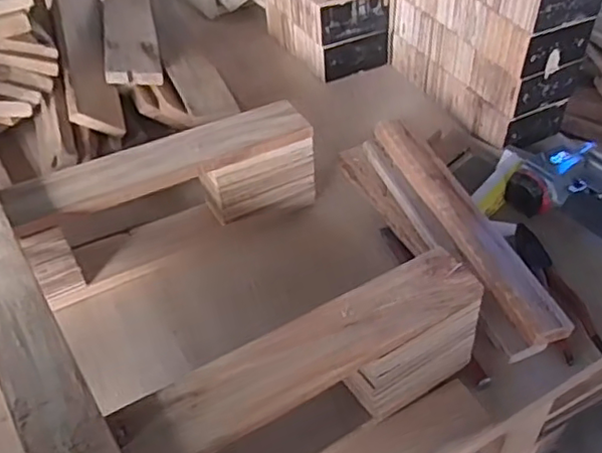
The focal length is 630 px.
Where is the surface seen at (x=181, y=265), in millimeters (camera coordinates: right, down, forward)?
(-128, 45, 736)

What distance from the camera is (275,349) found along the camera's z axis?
1.628ft

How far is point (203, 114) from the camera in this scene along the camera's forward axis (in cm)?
85.9

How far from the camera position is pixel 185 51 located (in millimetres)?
959

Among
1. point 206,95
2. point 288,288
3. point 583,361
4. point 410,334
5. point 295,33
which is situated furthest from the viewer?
point 295,33

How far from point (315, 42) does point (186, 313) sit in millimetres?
489

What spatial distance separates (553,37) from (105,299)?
0.608m

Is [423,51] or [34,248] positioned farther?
[423,51]

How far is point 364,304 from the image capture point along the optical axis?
1.719 ft

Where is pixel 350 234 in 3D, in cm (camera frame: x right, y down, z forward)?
(6.1, 1.0, 76.4)

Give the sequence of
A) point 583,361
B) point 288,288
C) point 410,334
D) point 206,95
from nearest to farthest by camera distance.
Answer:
1. point 410,334
2. point 583,361
3. point 288,288
4. point 206,95

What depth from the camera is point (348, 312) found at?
0.518m

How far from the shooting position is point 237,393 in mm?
473

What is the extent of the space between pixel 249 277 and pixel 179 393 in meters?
0.265

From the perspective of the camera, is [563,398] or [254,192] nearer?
[254,192]

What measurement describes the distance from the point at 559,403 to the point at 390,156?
1.892 ft

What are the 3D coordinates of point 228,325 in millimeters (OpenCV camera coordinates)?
(-73, 106, 685)

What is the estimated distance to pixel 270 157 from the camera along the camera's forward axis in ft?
2.390

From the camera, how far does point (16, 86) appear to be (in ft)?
2.619

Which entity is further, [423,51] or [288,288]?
[423,51]

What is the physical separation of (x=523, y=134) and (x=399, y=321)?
451 millimetres

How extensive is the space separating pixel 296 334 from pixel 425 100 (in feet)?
1.934

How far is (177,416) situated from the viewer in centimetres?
46.3
